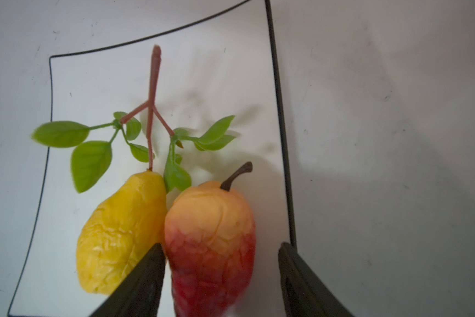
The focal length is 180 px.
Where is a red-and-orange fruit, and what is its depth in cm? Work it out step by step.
Position in the image: (208, 236)
Opposite edges: (165, 243), (255, 238)
Size in the image = sqrt((255 - 165)**2 + (243 - 238)**2) = 90 px
Real size ~ 4.3 cm
Distance = focal length * real size / size in the image = 180 * 4.3 / 90 = 8.6 cm
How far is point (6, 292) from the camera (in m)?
0.180
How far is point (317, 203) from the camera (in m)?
0.124
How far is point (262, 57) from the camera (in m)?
0.136
